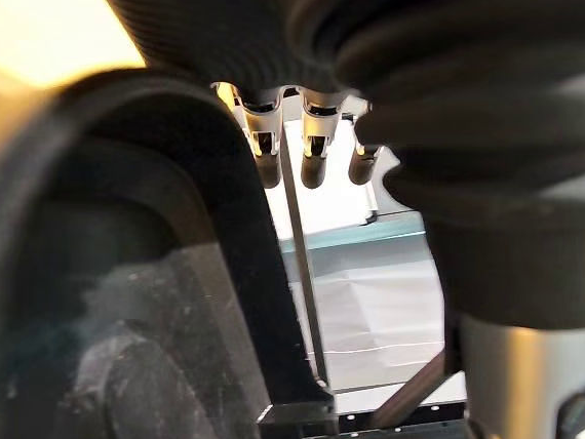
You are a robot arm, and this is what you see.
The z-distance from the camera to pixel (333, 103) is 12.6 cm.
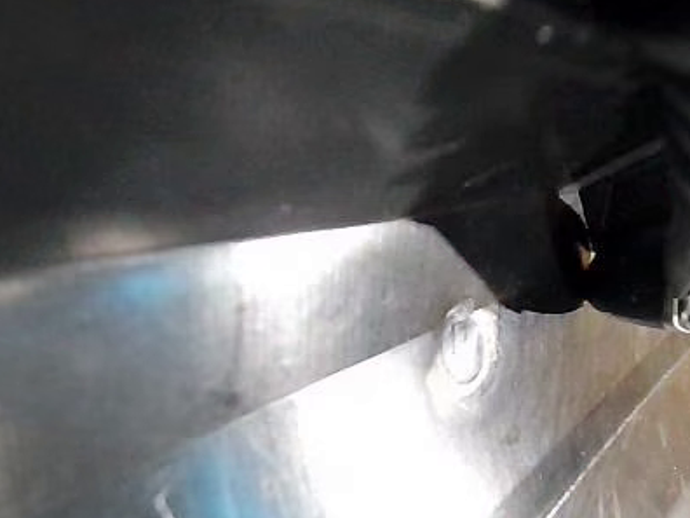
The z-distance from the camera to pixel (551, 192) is 11.3 cm.
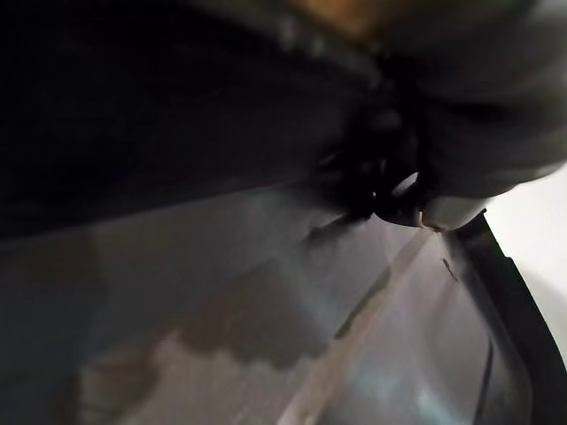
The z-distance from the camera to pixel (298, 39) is 6.0 cm.
